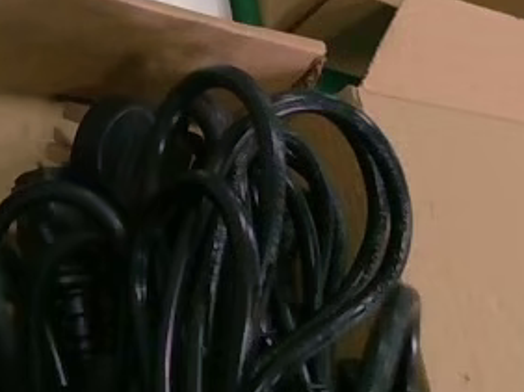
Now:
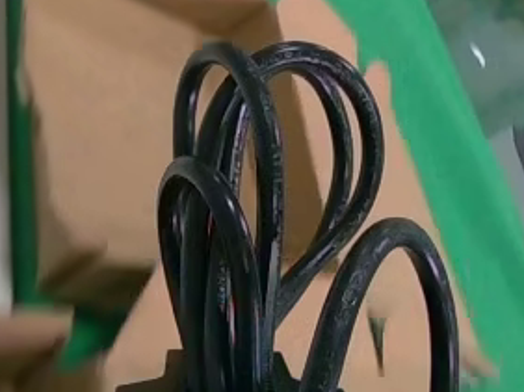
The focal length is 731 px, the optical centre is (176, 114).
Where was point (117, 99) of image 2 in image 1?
out of view
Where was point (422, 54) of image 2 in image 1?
out of view
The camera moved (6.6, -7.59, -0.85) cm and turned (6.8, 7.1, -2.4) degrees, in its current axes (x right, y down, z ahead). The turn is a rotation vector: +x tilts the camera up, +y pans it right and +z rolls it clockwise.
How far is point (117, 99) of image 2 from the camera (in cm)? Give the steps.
Match in image 1: out of view, so can't triangulate
Depth ≈ 46.1 cm
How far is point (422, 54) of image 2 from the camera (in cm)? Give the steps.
Match in image 1: out of view, so can't triangulate
Depth ≈ 84.1 cm
